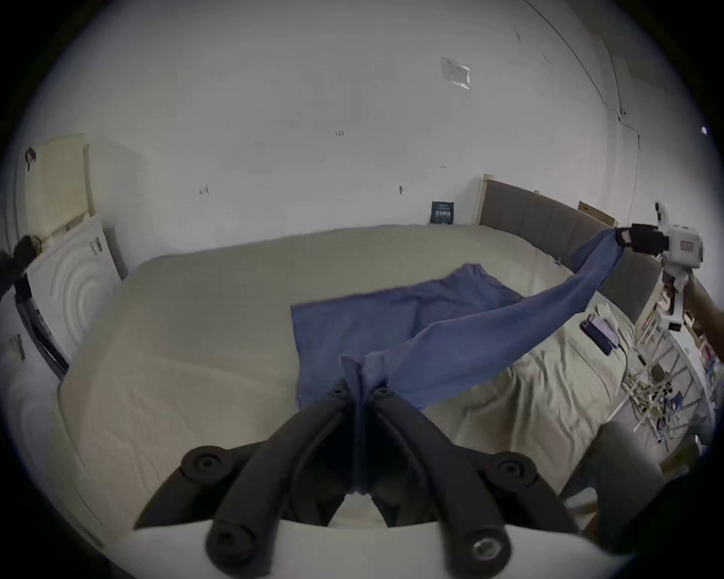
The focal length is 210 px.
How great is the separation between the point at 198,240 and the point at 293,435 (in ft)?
2.492

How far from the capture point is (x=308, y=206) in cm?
64.0

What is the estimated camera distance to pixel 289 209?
0.626 metres

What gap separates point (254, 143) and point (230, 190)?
6.37 inches

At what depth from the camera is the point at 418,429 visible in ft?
0.212

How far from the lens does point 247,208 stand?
58.1 cm

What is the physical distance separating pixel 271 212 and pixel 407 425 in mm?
692

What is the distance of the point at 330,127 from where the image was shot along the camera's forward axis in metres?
0.534

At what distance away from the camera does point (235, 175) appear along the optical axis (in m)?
0.518

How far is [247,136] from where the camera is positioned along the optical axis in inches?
18.46

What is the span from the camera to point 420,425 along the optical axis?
0.066 meters

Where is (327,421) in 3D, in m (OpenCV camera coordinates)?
(-0.013, 0.050, 0.071)

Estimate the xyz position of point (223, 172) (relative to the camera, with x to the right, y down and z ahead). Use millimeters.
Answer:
(-424, -362, 500)

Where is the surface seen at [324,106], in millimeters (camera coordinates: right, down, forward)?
(-117, -563, 487)

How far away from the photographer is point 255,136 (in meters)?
0.479

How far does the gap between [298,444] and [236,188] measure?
709 mm
